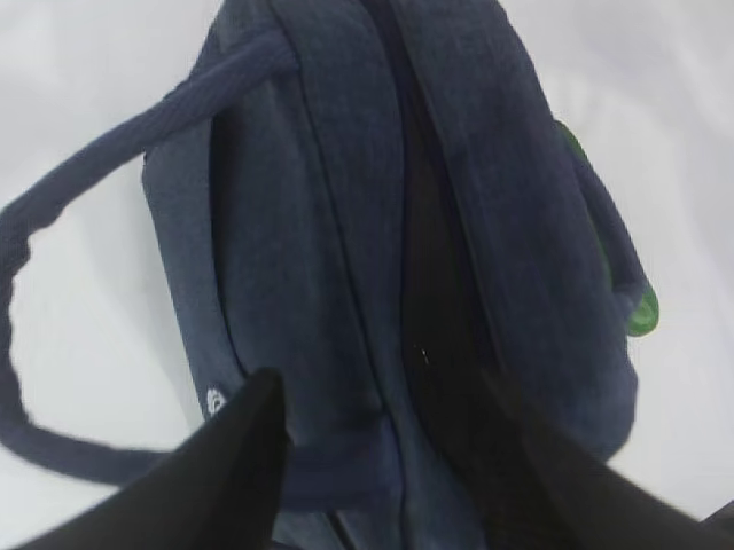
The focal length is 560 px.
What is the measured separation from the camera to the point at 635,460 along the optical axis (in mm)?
411

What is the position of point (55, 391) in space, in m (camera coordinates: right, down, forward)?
(-0.146, 0.063, 0.266)

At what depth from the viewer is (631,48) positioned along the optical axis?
1.668ft

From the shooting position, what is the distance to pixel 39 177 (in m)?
0.28

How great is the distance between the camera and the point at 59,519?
256 millimetres

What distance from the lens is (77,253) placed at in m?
0.28

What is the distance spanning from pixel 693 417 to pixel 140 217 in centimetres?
42.5

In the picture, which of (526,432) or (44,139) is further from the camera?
(44,139)

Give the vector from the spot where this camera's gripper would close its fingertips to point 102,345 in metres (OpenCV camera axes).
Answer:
(-0.132, 0.008, 0.158)

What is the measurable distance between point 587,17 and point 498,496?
495mm

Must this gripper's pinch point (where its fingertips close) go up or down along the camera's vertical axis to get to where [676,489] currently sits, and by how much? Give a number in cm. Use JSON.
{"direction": "down", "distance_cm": 13.6}

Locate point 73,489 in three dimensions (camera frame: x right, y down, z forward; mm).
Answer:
(-134, 107, 261)

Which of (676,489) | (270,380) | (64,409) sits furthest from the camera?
(676,489)

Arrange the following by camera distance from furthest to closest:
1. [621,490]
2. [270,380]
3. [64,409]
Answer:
[64,409] > [270,380] > [621,490]

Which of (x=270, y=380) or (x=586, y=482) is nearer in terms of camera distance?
(x=586, y=482)

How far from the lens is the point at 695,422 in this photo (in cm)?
44.3

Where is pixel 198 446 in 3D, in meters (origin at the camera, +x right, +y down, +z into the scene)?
(-0.026, 0.029, 0.087)

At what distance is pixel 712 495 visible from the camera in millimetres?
429

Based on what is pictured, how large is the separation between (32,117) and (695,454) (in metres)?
0.50

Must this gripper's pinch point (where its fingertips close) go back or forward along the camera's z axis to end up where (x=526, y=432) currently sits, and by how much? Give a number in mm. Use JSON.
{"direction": "back", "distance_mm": 30}

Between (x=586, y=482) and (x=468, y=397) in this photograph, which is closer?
(x=586, y=482)

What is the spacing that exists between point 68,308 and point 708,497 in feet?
1.50

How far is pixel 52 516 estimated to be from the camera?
25.5 centimetres

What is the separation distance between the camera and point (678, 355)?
452 mm

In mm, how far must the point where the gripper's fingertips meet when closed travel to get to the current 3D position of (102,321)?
209

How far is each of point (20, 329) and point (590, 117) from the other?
1.396 ft

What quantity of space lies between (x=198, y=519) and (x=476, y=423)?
0.06 meters
